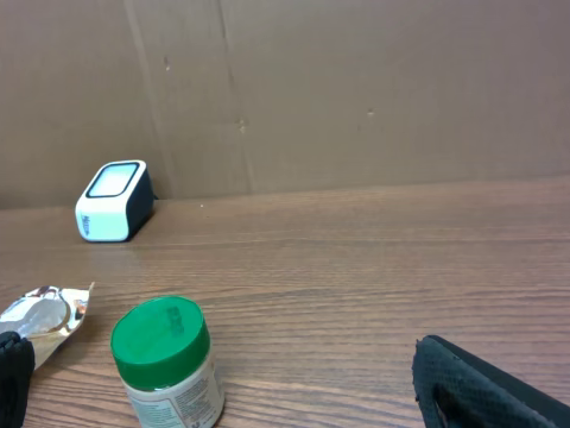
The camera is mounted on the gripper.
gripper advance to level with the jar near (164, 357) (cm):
10.8
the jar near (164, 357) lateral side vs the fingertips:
left
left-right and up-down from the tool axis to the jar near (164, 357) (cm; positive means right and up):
[-4.2, -11.0]
